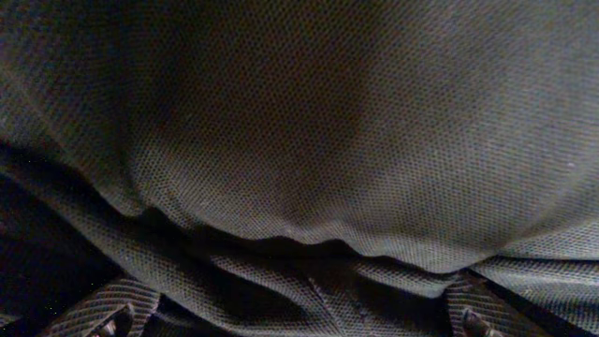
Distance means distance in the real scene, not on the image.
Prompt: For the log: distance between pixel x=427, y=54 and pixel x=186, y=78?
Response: It comes to 5.1 cm.

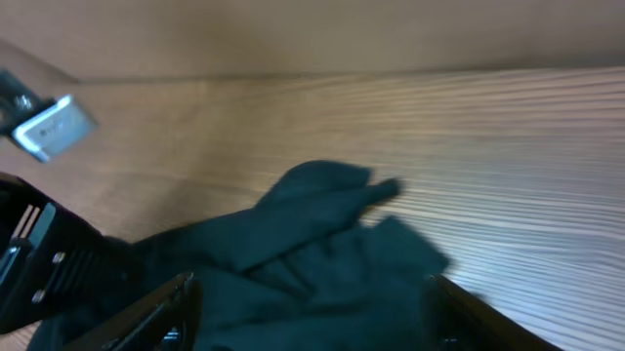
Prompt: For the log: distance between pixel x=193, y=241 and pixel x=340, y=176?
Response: It comes to 17.4 cm.

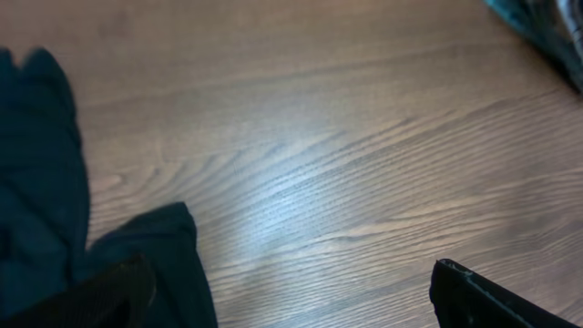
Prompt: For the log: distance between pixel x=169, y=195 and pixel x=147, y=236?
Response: It comes to 4.9 cm.

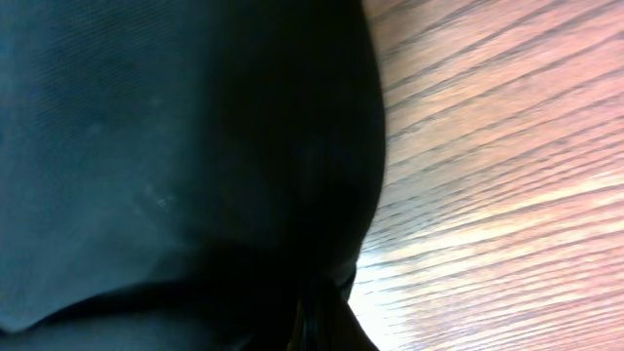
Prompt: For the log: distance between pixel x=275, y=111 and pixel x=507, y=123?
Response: It comes to 8.6 cm.

